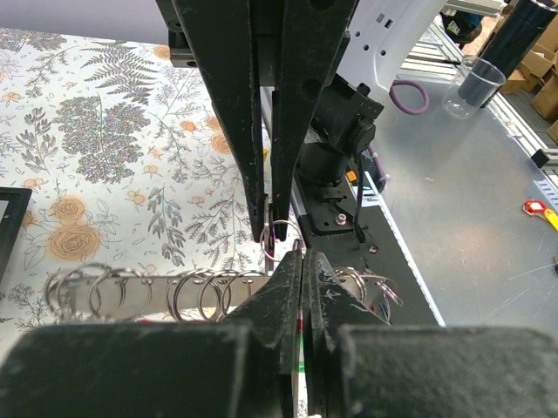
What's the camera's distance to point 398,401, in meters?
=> approximately 0.028 m
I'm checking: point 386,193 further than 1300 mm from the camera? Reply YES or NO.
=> NO
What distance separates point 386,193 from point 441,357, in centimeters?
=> approximately 51.2 cm
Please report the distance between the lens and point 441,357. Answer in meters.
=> approximately 0.030 m
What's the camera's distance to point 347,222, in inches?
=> approximately 18.2 in
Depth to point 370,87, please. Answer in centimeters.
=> approximately 37.5 cm
